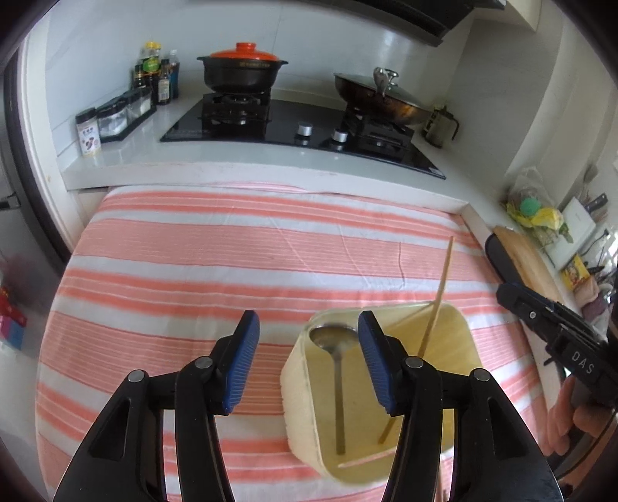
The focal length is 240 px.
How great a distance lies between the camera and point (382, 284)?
0.355 m

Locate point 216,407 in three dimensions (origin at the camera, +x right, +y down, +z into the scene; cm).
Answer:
(-2.7, 4.6, 5.8)

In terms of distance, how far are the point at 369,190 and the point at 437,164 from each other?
390mm

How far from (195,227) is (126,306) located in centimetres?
16.5

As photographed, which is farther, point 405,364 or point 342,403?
point 342,403

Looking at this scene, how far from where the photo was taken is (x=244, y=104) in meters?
0.526

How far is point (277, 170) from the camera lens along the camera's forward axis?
1.375 ft

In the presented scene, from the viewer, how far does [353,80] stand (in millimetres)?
496

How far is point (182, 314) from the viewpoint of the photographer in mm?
255

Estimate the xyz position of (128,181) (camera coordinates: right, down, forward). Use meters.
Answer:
(-0.361, -0.150, 0.368)

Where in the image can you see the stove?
[294,120]

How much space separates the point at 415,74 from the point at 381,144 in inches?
20.34

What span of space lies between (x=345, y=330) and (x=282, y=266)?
189mm

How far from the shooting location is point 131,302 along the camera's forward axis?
242mm

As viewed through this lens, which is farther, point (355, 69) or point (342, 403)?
point (355, 69)

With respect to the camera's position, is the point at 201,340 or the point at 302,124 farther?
the point at 302,124

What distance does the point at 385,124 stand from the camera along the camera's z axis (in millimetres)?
605

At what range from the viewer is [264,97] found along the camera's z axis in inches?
21.73
